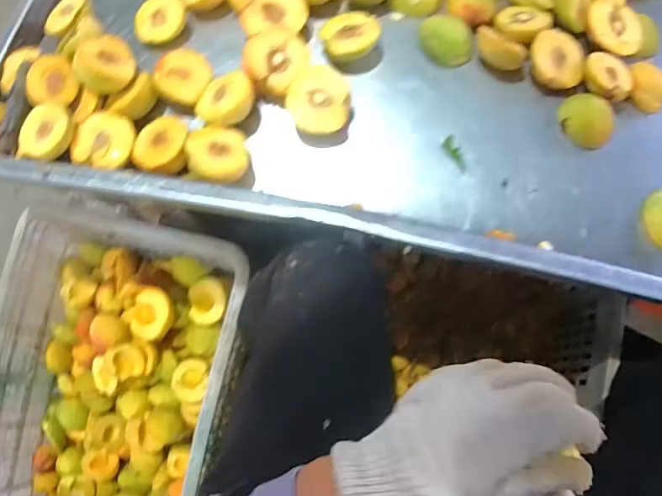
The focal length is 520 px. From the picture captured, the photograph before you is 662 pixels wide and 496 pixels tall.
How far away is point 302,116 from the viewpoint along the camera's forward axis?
0.486 meters

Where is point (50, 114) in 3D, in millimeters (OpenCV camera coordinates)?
(-280, -137, 455)

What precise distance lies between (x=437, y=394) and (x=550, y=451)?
2.68 inches

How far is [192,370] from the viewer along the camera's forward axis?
696 millimetres

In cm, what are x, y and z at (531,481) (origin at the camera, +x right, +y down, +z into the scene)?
(10.4, 11.9, 23.3)

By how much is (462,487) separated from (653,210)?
38.4cm

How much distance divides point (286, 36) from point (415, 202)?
0.695ft

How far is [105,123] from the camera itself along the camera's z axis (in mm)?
482

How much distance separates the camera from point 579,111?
48.0 cm

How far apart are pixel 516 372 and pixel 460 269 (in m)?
0.481

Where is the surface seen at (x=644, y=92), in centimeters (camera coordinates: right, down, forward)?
(35.6, -17.5, 48.8)

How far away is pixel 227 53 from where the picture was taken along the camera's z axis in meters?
0.544

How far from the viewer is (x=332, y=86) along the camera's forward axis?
48.4 cm

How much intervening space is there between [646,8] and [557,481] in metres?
0.587

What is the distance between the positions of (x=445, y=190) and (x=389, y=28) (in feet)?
0.652

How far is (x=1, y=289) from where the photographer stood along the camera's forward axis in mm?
614

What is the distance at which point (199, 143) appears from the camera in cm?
47.1

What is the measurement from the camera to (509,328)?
0.749m
